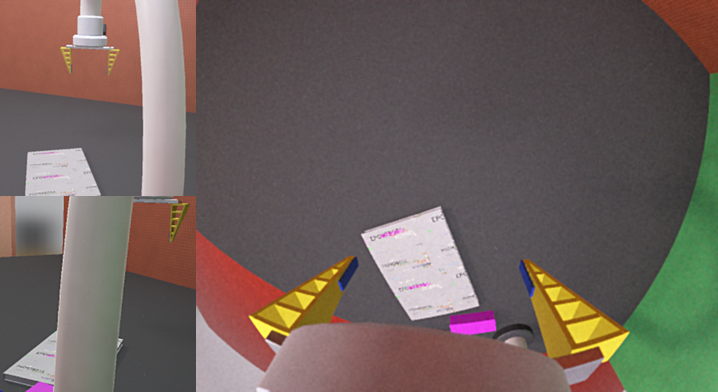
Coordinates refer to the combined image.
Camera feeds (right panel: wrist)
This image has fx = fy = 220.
How much distance lies between the spot at (647, 350) and the block located at (473, 323), point to point (centimeters)?
About 47.5cm, straight-line.
Distance from the book located at (422, 264) to the spot at (298, 245) (centimeters)?
Just about 24.9cm.
Is the block located at (473, 323) in excess of 70cm from the lens?
no
